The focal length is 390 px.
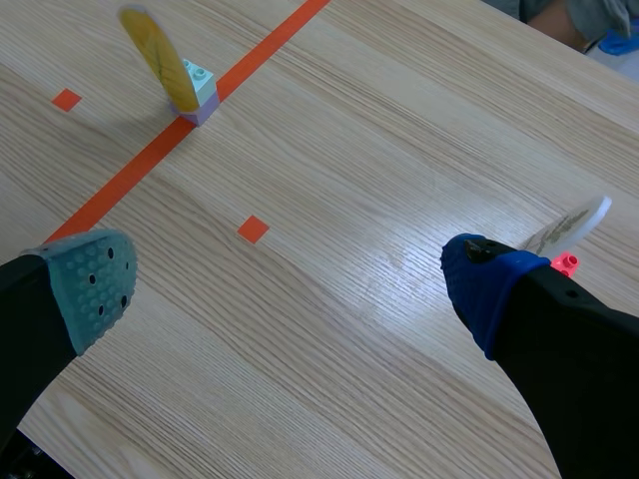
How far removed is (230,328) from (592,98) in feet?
1.468

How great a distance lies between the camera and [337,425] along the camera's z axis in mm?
281

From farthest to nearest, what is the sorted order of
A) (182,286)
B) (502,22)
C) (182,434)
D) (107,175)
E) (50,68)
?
(502,22) → (50,68) → (107,175) → (182,286) → (182,434)

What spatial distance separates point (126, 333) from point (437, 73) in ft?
1.272

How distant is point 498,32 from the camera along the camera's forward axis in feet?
1.472

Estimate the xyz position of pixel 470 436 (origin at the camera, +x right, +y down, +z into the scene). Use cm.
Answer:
(10.8, 14.8, 28.7)

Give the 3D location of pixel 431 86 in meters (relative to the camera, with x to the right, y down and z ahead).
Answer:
(0.112, -0.159, 0.409)

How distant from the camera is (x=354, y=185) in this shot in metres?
0.356

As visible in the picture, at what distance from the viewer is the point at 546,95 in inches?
16.52

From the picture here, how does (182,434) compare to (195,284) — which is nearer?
(182,434)

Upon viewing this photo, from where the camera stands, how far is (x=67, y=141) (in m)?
0.345

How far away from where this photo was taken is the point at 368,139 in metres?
0.376

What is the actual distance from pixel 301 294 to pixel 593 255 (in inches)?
10.57

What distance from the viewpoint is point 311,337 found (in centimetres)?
30.3

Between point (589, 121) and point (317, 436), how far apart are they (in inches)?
16.34

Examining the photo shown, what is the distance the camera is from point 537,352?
79 mm

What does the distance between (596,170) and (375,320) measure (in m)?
0.279

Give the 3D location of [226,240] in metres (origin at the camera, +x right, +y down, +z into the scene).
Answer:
(-0.082, 0.003, 0.325)

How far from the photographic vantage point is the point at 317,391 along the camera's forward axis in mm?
288

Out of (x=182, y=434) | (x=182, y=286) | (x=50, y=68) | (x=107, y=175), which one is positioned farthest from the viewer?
(x=50, y=68)

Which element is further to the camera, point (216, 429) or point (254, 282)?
point (254, 282)

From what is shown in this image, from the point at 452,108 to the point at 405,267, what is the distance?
185mm

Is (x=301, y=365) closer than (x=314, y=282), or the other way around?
(x=301, y=365)
